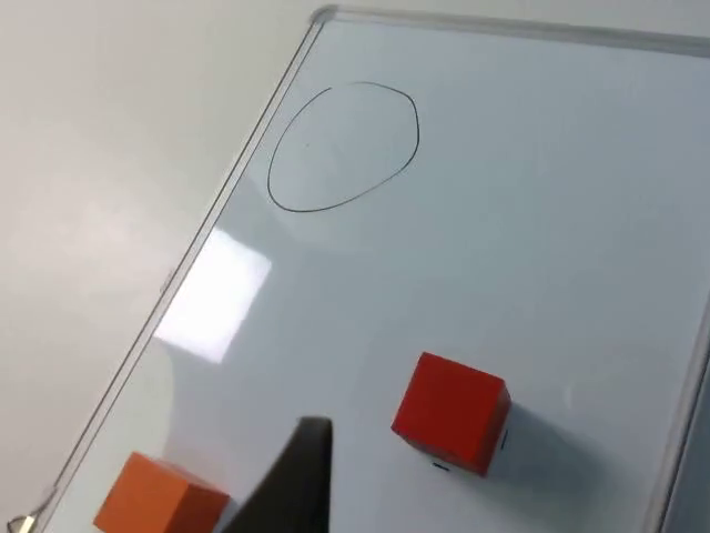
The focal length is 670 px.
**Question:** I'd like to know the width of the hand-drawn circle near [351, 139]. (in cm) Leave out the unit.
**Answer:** 13.5

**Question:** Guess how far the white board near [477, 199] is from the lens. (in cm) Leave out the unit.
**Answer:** 49.0

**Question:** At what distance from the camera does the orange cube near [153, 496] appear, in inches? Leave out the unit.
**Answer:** 16.1

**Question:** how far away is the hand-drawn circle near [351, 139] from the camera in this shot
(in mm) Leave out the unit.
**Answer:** 554

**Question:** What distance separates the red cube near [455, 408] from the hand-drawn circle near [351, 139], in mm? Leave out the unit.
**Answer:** 267

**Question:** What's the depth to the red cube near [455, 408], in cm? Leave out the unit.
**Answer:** 37.3

